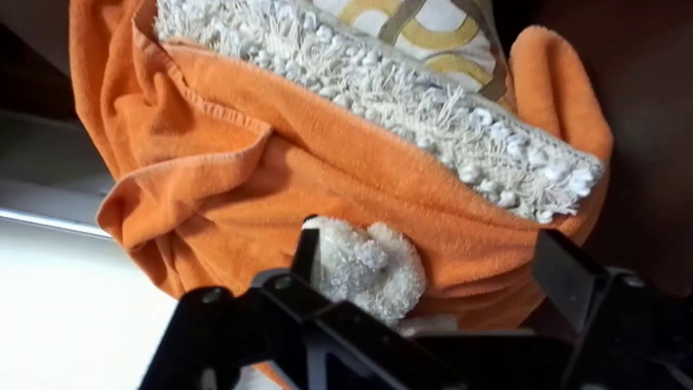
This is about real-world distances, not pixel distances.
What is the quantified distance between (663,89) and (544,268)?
38.3cm

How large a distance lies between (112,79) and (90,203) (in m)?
0.676

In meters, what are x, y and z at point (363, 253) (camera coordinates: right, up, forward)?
(0.011, -0.044, 0.309)

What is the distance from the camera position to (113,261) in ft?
2.733

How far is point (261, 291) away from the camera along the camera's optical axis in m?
0.113

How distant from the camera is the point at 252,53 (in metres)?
0.371

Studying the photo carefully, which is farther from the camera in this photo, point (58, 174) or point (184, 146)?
point (58, 174)

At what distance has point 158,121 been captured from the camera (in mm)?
392

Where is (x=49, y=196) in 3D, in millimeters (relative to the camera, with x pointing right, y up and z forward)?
(-744, -1, 987)

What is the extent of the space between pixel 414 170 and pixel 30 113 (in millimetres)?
1564

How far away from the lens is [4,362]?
2.080 ft

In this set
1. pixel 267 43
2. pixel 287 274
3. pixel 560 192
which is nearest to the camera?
pixel 287 274

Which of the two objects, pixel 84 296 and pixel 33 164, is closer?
pixel 84 296

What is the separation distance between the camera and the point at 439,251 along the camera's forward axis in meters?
0.336

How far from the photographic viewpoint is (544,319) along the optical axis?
0.491m

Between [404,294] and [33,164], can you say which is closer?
[404,294]

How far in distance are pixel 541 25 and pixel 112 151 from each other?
1.755 ft

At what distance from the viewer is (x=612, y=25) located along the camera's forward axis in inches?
17.31

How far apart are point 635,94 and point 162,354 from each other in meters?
0.501

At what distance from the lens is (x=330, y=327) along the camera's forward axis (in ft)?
0.289

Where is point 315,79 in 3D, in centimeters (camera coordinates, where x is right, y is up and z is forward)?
(-3.0, 10.4, 35.1)

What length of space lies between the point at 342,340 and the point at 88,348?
30.50 inches

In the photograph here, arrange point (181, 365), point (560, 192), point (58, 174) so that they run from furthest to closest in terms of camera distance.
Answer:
point (58, 174) → point (560, 192) → point (181, 365)
